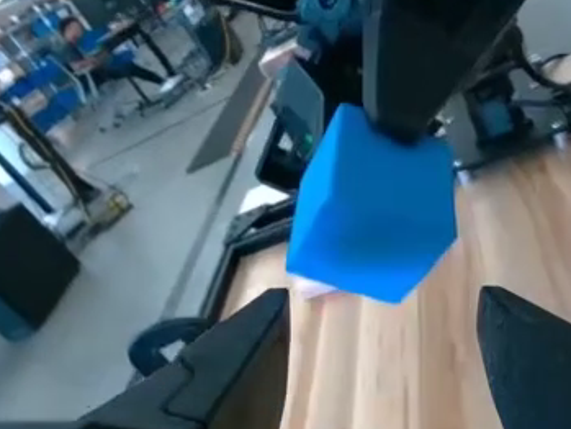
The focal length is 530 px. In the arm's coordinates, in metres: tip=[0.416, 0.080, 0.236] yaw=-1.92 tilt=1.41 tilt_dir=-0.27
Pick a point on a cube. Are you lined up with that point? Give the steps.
Cube: at (372, 221)
Going straight down, the gripper lands: below the picture
Gap right in the picture: about 0.004 m
Gap up in the picture: about 0.006 m
Picture right, in the arm's axes = (cos(yaw), sin(yaw)) = (cos(-1.92), sin(-1.92)) = (-0.342, -0.940)
Picture up, in the arm's axes = (-sin(yaw), cos(yaw)) = (0.940, -0.342)
Move = gap right * picture right + gap up * picture up = 0.004 * (-0.342, -0.940) + 0.006 * (0.940, -0.342) = (0.004, -0.006) m
New position = tip + move = (0.416, 0.080) + (0.004, -0.006) = (0.420, 0.074) m
Distance to move = sqrt(0.004^2 + (-0.006)^2) = 0.007 m
Lined up (within 0.02 m)? 0.007 < 0.02, so yes
